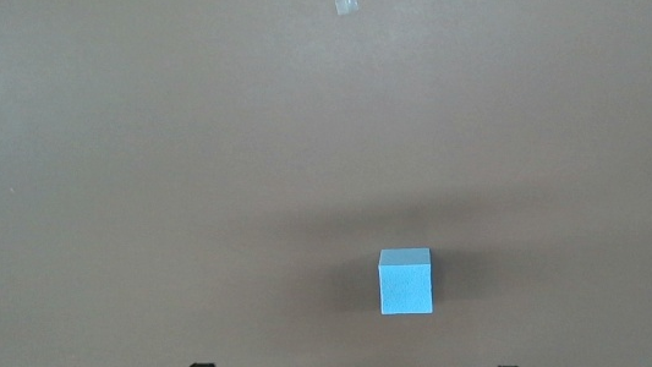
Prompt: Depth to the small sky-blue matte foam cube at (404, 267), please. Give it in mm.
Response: I'd say 530 mm.

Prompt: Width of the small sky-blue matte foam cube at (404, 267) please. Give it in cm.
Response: It measures about 5.5 cm.

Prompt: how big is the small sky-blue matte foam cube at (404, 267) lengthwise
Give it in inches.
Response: I'd say 3.1 in.

